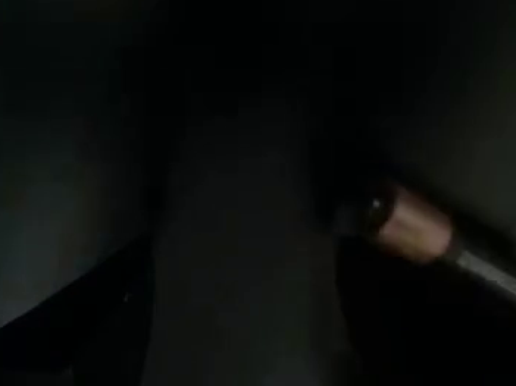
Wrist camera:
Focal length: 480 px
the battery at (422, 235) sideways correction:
0.041 m right
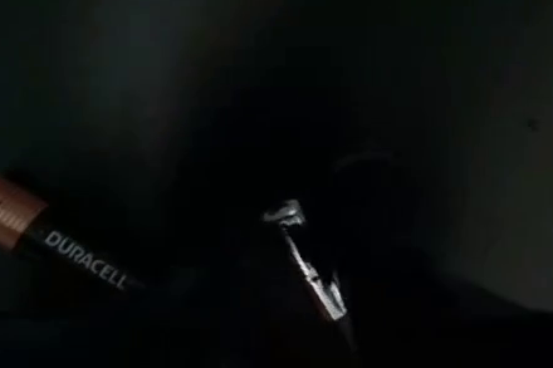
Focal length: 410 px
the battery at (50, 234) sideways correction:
0.056 m left
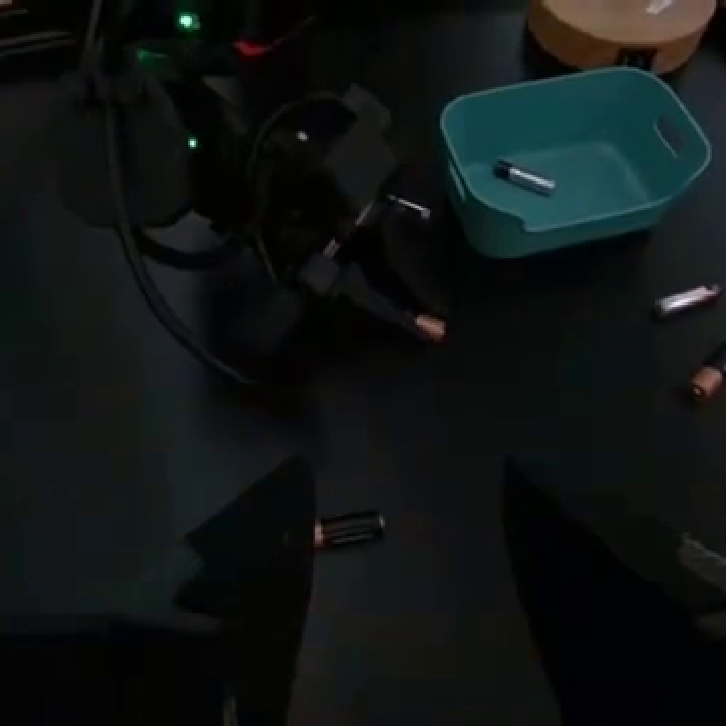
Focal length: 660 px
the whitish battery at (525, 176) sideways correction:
0.117 m right
